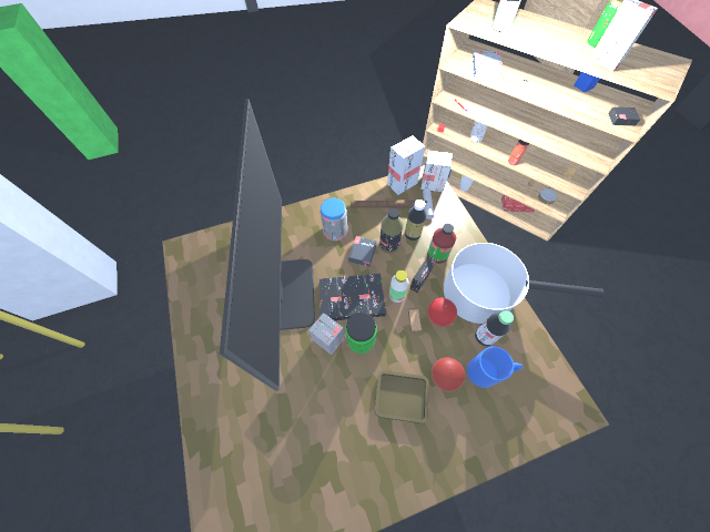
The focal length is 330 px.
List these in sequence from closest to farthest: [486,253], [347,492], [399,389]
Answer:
1. [347,492]
2. [399,389]
3. [486,253]

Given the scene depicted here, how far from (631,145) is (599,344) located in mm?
893

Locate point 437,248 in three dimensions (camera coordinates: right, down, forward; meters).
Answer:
(0.239, -0.050, 0.960)

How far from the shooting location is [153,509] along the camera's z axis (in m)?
1.296

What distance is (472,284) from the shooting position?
3.229ft

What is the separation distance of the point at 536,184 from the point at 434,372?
1.476 m

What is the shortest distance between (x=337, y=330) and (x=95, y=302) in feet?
5.191

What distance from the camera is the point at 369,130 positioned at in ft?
7.612

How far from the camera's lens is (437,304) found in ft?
2.910

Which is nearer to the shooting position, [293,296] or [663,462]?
[293,296]

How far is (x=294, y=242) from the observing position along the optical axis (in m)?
1.071

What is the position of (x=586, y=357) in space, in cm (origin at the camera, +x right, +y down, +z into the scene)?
(108.0, 42.7, 154.7)

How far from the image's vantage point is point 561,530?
1243mm

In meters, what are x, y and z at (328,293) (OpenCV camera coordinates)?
(-0.075, 0.078, 0.957)

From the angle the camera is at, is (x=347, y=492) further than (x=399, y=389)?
No

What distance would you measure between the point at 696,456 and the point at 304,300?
1.722 m

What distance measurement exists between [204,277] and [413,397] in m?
0.699

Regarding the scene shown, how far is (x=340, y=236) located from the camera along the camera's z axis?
104.8 centimetres

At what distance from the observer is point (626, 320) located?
162.8 cm

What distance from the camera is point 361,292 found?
3.139 ft

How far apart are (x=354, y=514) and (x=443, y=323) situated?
0.484m

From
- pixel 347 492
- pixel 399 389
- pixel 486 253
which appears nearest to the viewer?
pixel 347 492

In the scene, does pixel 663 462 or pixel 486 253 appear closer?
pixel 486 253
